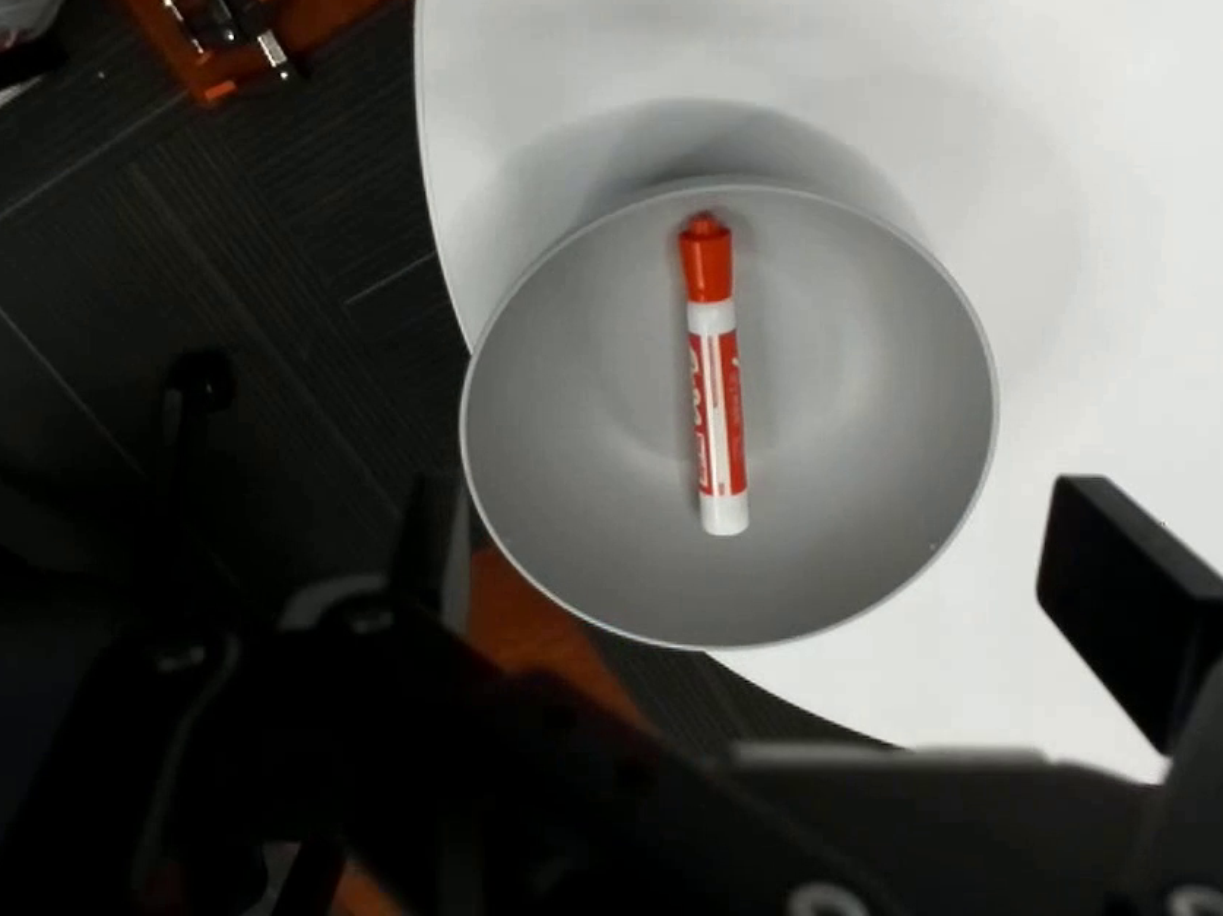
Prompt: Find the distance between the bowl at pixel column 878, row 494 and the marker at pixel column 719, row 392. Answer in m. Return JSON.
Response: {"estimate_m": 0.072}

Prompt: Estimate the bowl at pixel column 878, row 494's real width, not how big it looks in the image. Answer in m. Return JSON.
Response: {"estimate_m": 0.173}

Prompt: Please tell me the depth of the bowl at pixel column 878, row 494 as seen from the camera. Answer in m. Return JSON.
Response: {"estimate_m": 0.397}

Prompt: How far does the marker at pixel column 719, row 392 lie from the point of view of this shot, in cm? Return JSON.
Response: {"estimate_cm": 38.8}

